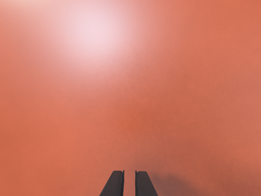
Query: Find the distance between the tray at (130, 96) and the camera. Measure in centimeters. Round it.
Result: The camera is 15 cm from the tray at (130, 96).
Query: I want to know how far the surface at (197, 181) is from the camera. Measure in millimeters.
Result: Somewhere near 159 mm.
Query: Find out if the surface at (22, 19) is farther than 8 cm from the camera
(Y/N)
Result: Y
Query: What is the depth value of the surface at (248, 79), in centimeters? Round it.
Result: 15 cm or so.
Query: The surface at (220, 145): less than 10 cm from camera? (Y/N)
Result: N
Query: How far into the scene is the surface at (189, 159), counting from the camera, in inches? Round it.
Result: The camera is 6 in from the surface at (189, 159).
